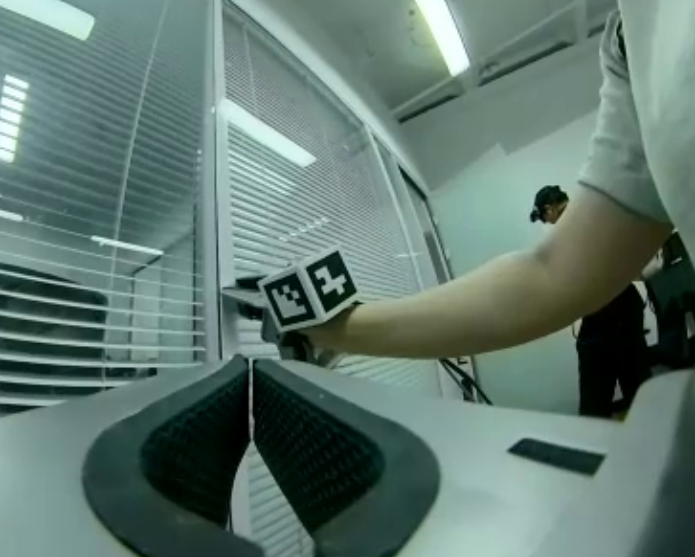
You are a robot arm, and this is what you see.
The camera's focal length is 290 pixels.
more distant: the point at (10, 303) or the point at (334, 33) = The point at (334, 33)
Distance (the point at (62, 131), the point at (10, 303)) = 0.257 m
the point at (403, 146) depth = 2.693 m
